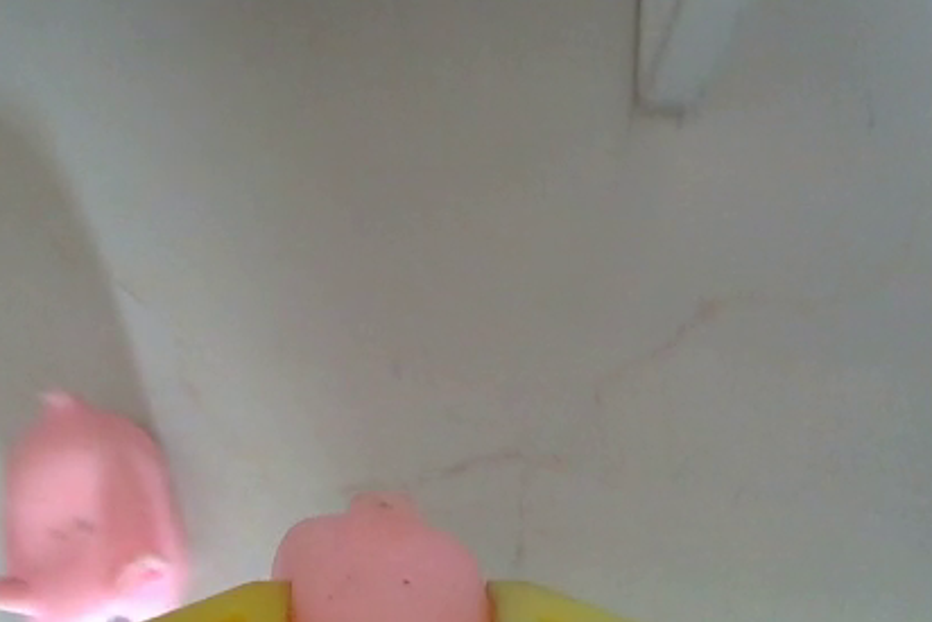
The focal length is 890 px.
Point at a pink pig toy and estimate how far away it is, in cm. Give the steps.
Pixel: (93, 530)
Endpoints: (3, 507), (184, 556)
Span in pixels = sqrt((184 - 3)^2 + (556 - 507)^2) = 188 px
Actual span ≈ 3.3 cm
Depth = focal length * actual span / span in pixels = 890 * 3.3 / 188 = 15.6 cm
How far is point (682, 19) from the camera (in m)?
0.16
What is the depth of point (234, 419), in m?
0.18
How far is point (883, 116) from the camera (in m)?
0.19
